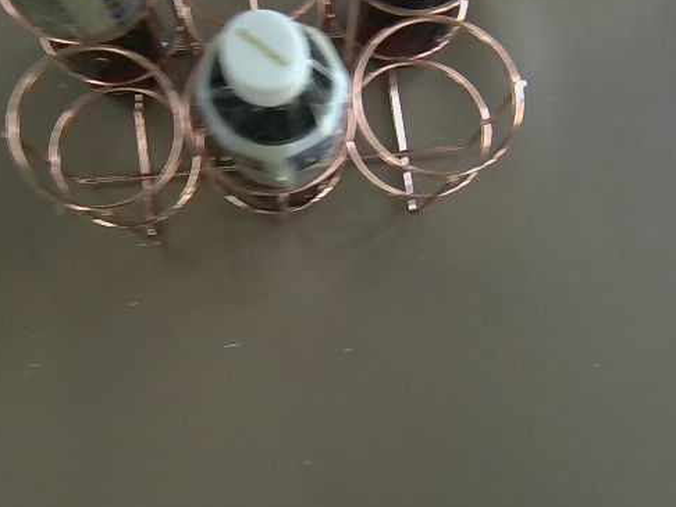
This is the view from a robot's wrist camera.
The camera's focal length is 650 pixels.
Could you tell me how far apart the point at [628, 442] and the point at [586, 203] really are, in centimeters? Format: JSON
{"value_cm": 16.4}
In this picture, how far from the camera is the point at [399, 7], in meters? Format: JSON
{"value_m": 0.377}
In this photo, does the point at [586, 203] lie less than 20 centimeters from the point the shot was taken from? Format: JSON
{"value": false}
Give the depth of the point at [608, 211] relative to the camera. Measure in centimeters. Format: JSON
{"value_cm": 45.8}
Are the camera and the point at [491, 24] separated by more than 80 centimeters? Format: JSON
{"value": false}
